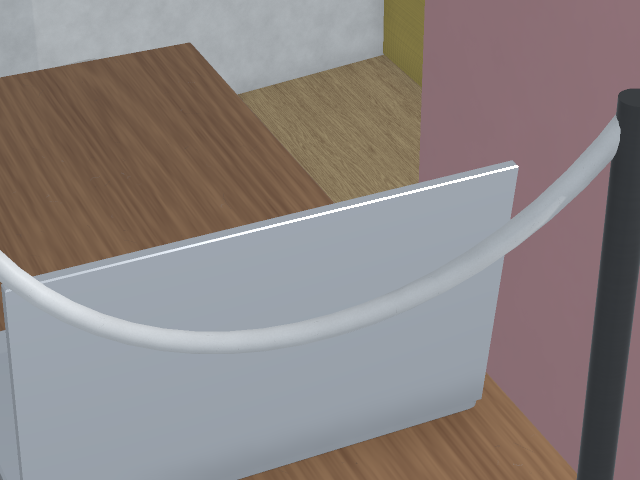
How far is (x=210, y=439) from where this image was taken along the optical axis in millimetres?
1059

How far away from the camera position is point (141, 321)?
966mm

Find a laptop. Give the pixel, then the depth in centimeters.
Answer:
(265, 395), 105.7 centimeters

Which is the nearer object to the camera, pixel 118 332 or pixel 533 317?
pixel 118 332

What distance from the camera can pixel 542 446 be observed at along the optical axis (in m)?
1.129

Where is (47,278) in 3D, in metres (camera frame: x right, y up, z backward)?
(-0.159, -0.023, -0.916)

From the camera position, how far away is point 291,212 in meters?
1.410

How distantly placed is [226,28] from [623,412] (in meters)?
2.067

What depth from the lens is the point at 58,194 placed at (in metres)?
1.439

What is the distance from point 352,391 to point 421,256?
117 millimetres

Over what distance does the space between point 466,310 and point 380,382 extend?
0.079 m

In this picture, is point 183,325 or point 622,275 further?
point 183,325

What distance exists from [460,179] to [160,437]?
0.261m

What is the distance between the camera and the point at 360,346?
42.08 inches

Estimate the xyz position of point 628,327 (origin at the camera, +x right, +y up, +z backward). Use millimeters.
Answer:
(151, -43, -767)

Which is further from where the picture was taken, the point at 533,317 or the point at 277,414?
the point at 533,317

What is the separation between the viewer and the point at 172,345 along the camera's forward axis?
0.791 metres

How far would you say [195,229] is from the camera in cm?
138.5
